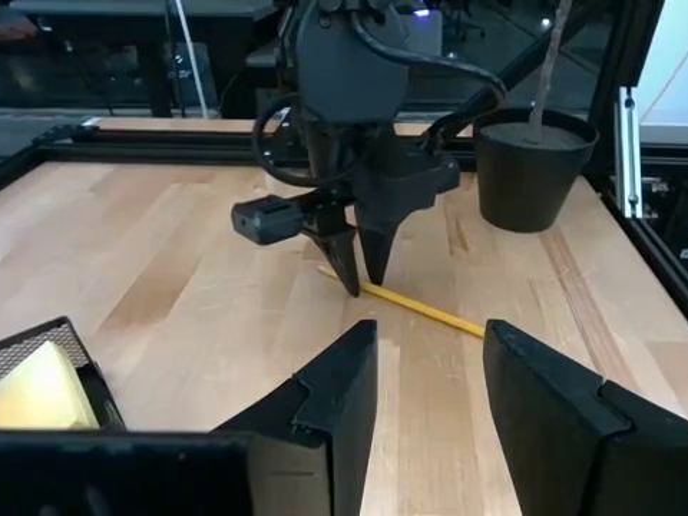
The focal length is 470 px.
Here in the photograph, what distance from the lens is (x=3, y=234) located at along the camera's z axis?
50.8 centimetres

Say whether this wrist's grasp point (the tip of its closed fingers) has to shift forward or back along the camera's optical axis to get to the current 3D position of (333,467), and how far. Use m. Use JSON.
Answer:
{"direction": "back", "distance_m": 0.041}

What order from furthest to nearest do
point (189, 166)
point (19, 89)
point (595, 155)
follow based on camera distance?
point (19, 89), point (189, 166), point (595, 155)

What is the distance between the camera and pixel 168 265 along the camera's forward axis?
0.450 m

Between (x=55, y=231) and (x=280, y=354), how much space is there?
12.41 inches

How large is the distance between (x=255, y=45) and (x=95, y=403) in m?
0.777

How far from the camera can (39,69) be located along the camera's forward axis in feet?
10.503

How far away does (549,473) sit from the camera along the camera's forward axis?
68mm

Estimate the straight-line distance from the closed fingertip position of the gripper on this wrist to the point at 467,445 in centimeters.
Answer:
20.6

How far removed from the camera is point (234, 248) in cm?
47.2

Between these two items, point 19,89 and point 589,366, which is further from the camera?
point 19,89

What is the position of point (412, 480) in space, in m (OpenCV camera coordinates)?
(0.040, 0.129, 0.264)

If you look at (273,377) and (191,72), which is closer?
(273,377)

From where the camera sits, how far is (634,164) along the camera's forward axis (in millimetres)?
507

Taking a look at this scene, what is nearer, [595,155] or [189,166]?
[595,155]

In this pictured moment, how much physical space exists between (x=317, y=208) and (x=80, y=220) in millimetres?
325

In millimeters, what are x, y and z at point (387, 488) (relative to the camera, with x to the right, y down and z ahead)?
(25, 132, 262)

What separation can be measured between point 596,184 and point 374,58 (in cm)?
43.9

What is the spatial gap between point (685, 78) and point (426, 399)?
357.4cm

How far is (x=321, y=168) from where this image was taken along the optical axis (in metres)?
0.323

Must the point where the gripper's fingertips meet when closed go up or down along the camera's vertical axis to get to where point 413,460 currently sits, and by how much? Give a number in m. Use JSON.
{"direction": "down", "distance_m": 0.102}

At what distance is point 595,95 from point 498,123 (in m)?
0.143

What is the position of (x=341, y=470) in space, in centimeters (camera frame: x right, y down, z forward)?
(0.0, 3.3, 7.2)

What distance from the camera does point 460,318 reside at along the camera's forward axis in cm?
37.4

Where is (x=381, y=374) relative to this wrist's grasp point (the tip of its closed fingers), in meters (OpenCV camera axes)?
(0.009, 0.063, 0.222)

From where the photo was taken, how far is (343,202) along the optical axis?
347mm

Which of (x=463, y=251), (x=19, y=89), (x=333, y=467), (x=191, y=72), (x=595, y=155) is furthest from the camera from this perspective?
(x=19, y=89)
